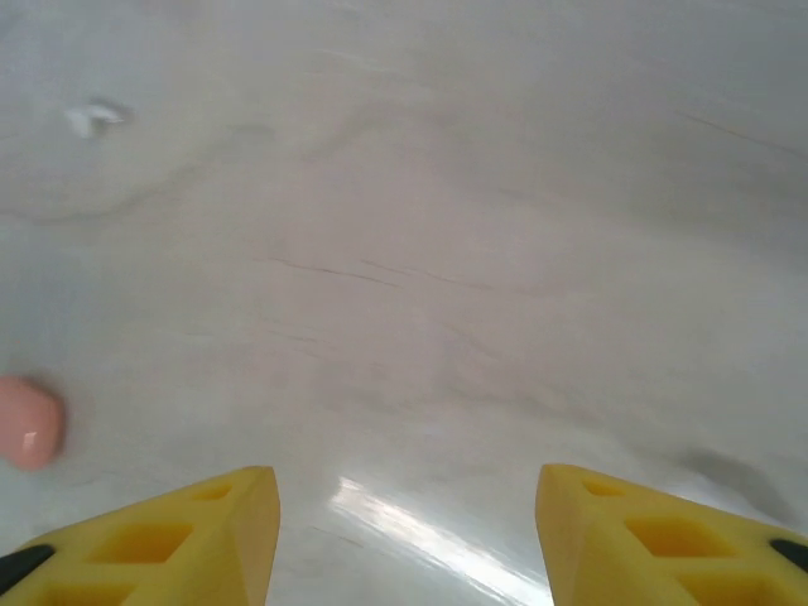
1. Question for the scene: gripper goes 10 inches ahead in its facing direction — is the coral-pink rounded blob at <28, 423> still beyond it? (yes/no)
no
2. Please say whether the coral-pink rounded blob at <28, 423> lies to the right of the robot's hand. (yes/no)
no
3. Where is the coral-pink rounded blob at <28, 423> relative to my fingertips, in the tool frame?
left by 8.1 inches / down by 4.2 inches / forward by 5.7 inches
